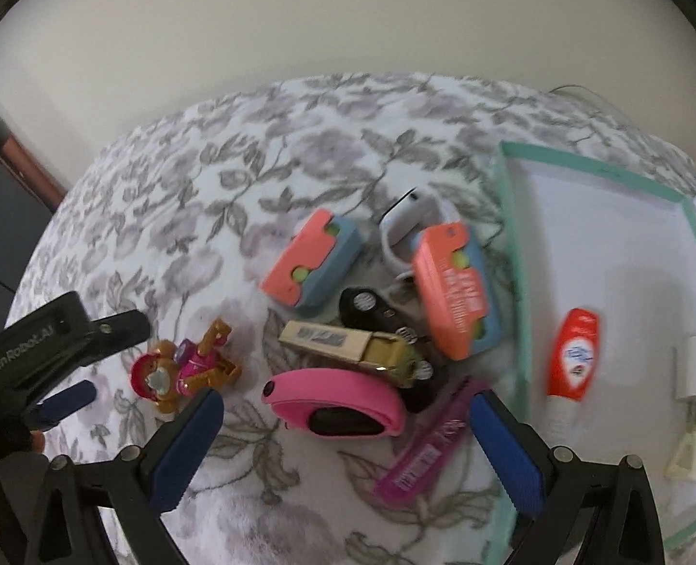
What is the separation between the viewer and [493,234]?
188 mm

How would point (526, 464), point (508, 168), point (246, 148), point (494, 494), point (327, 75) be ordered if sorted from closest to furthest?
point (526, 464), point (494, 494), point (508, 168), point (246, 148), point (327, 75)

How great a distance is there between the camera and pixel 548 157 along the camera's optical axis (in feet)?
0.606

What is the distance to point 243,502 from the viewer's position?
135 mm

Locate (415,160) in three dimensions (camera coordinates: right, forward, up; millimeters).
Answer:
(57, 232, 104)

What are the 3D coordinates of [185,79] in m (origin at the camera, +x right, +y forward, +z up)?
(-0.306, 0.405, 0.395)

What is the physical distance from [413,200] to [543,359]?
0.407 feet

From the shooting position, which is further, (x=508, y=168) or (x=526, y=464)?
(x=508, y=168)

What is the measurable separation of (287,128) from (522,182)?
0.246m

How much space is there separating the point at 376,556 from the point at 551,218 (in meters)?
0.251

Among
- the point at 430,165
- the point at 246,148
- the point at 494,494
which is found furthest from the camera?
the point at 246,148

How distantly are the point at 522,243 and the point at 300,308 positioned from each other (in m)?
0.156

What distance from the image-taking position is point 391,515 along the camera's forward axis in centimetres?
12.1

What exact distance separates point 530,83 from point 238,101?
43.6 cm

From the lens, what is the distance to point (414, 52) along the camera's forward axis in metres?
0.317

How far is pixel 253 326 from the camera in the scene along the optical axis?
0.623 feet

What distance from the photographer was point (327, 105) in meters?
0.307

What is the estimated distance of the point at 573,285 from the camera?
0.155 meters

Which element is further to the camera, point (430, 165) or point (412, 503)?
point (430, 165)

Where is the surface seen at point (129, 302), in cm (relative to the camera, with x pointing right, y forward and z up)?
(-20.9, 22.8, -1.5)

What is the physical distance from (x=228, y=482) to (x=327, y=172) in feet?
0.817

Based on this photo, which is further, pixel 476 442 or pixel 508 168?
pixel 508 168

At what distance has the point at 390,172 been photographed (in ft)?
0.759
